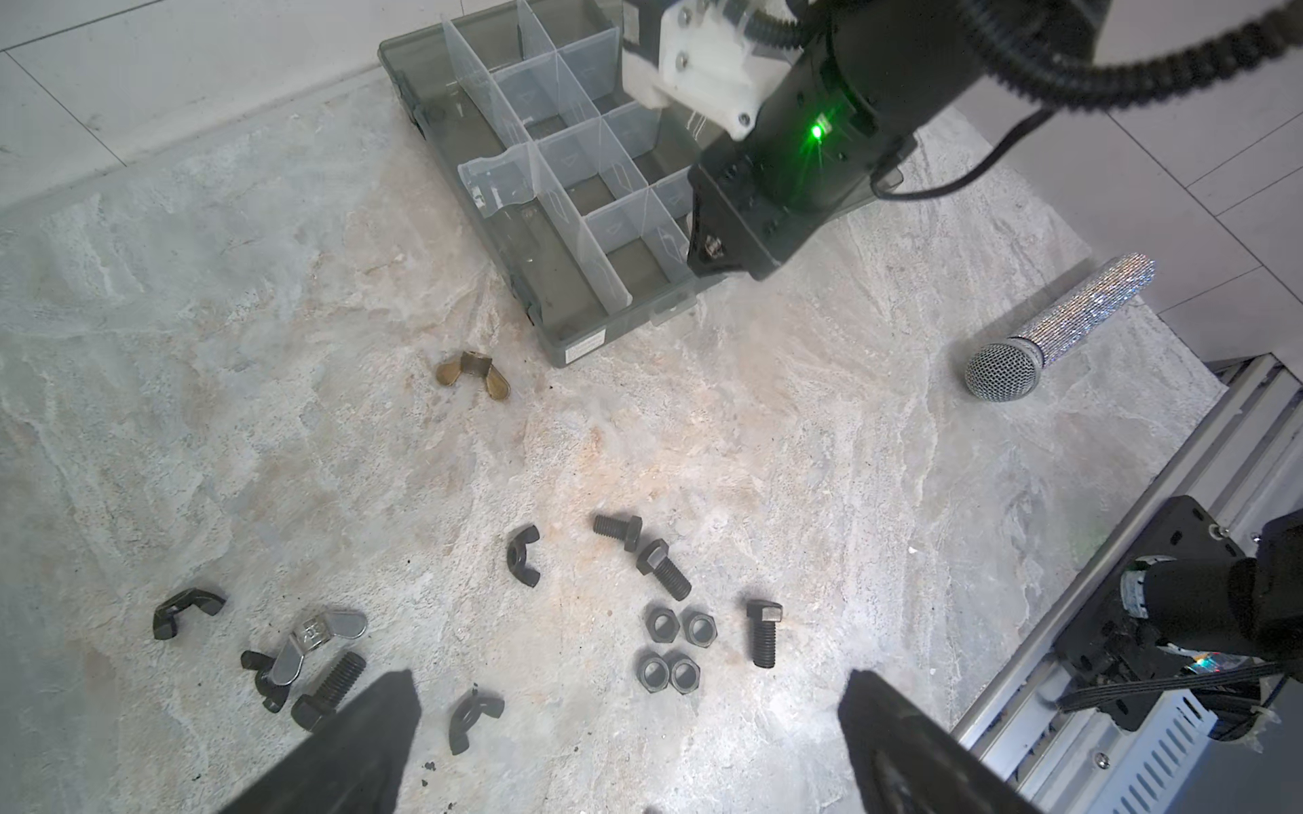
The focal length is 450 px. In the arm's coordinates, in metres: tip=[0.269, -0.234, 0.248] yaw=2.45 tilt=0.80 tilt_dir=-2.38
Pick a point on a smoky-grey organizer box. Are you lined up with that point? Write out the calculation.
Smoky-grey organizer box: at (563, 165)
Going straight down, the gripper lands at: (582, 629)
Gap right in the image ≈ -0.028 m
Gap up in the image ≈ 0.346 m
Image right, in the arm's axes = (cos(yaw), sin(yaw)) = (cos(2.45), sin(2.45)) = (-0.770, 0.638)
Image up, in the arm's axes = (-sin(yaw), cos(yaw)) = (-0.638, -0.770)
Move = gap right · image right + gap up · image up = -0.028 · (-0.770, 0.638) + 0.346 · (-0.638, -0.770) = (-0.199, -0.284) m
Target = tip + move = (0.269, -0.234) + (-0.199, -0.284) = (0.070, -0.518) m
Distance to move = √((-0.199)² + (-0.284)²) = 0.347 m
Lined up (within 0.02 m)? 0.347 ≥ 0.02, so no
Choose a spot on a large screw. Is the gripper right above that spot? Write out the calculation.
Large screw: at (767, 612)
Going straight down, the gripper lands at: (582, 629)
Gap right in the image ≈ 0.126 m
Gap up in the image ≈ 0.009 m
Image right, in the arm's axes = (cos(yaw), sin(yaw)) = (cos(2.45), sin(2.45)) = (-0.770, 0.638)
Image up, in the arm's axes = (-sin(yaw), cos(yaw)) = (-0.638, -0.770)
Move = gap right · image right + gap up · image up = 0.126 · (-0.770, 0.638) + 0.009 · (-0.638, -0.770) = (-0.103, 0.073) m
Target = tip + move = (0.269, -0.234) + (-0.103, 0.073) = (0.166, -0.161) m
Distance to move = √((-0.103)² + 0.073²) = 0.126 m
Lined up (within 0.02 m)? 0.126 ≥ 0.02, so no
